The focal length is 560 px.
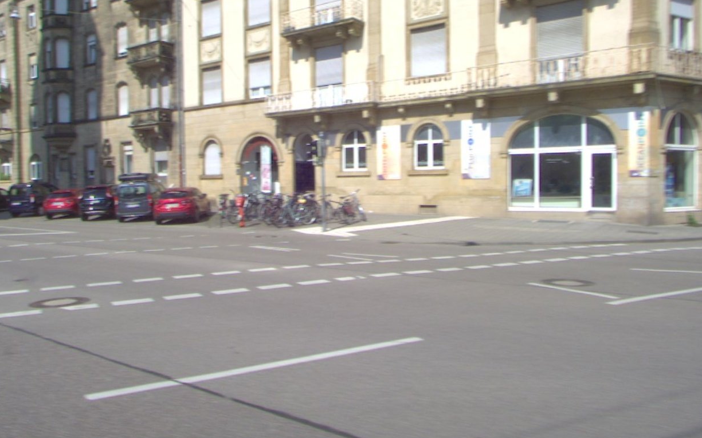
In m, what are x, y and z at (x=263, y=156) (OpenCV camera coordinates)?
(-4.54, -3.09, 28.59)

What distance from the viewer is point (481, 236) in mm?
17219

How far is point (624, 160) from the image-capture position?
1937cm

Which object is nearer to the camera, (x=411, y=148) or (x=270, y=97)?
(x=411, y=148)

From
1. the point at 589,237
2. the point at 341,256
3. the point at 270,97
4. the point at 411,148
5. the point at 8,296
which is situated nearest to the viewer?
the point at 8,296

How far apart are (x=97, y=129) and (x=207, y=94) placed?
34.7 ft

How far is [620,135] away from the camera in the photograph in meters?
19.4

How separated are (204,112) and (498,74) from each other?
16421 mm

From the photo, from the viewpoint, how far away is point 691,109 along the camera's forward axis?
2011 cm

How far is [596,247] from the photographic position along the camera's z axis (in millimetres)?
15011

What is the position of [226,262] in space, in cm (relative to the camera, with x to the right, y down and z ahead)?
(-255, 86, 1137)

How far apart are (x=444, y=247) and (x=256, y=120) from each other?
52.3 feet

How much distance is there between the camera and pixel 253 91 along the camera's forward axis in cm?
2874

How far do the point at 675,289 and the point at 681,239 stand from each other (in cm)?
937

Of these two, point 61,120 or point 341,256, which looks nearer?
point 341,256

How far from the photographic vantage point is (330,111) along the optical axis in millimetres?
24644

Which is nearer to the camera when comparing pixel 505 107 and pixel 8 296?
pixel 8 296

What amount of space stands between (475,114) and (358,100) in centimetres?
545

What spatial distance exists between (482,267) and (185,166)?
24044 mm

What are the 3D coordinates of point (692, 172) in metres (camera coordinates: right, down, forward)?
(12.24, -1.64, 21.14)

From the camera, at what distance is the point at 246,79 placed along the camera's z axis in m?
28.7

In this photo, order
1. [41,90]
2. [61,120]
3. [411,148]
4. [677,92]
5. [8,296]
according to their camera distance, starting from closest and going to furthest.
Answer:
[8,296], [677,92], [411,148], [61,120], [41,90]

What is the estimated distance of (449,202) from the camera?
22856 mm
